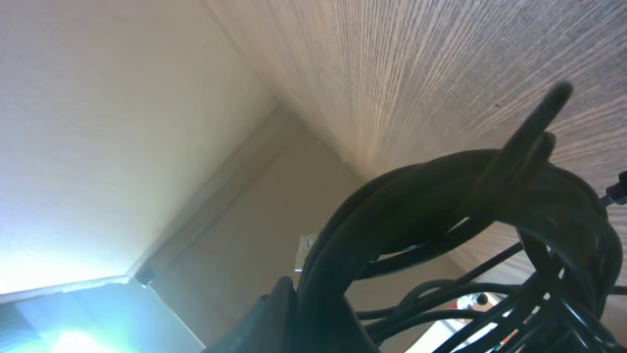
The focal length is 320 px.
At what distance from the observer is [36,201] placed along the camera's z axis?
59.9cm

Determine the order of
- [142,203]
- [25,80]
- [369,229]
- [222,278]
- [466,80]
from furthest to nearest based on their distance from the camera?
[222,278] → [142,203] → [25,80] → [466,80] → [369,229]

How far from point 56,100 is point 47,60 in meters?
0.074

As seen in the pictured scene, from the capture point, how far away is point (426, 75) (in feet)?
0.644

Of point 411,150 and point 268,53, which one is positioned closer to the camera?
point 411,150

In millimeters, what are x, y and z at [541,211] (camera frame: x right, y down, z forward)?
(70, 11, 95)

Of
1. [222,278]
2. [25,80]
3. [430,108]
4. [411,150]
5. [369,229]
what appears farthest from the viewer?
[222,278]

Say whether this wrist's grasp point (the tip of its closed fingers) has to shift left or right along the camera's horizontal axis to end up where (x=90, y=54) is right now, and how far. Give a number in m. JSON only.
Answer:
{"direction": "left", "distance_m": 0.329}

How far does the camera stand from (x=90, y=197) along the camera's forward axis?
2.276 ft

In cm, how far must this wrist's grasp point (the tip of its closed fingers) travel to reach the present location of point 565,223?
8.5

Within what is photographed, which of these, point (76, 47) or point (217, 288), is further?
point (217, 288)

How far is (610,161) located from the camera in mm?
139

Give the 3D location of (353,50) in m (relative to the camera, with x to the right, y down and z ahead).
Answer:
(0.034, -0.098, 0.249)

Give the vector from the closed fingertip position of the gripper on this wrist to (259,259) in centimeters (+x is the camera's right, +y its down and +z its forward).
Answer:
(-16.0, 22.7, 90.1)

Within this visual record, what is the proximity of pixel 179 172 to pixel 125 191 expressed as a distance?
0.145m

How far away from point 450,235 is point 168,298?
1163 mm

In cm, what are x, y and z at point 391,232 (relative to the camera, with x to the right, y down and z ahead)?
(2.2, 1.6, 8.8)

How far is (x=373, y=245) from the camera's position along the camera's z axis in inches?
3.45

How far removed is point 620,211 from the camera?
0.162 meters

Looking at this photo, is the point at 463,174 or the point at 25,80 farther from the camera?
the point at 25,80

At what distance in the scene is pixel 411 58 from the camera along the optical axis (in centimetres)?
19.3

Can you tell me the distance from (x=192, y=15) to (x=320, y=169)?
55.0cm

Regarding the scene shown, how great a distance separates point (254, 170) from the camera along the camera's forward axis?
1015 mm

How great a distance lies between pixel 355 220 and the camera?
0.294 feet

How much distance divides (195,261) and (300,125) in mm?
562

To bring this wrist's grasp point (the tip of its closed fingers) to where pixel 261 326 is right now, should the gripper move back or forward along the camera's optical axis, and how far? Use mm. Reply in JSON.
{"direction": "back", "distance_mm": 32}

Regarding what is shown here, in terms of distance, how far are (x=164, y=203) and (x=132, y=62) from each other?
19.61 inches
